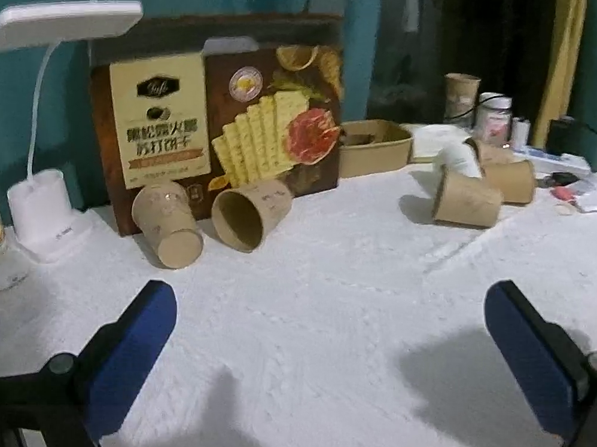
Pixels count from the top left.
Sweeping the white desk lamp away from the brown cartoon-printed paper cup at (464, 199) means moving it which way in the image, left or right? left
Suppose a hand passes sideways just in front of the lens, blocking the white desk lamp later than the tan paper cup at (244, 216). From which side, left or right, did it enter? right
Which is horizontally closer to the image's left edge, the tan paper cup at (244, 216) or the brown cartoon-printed paper cup at (464, 199)? the tan paper cup
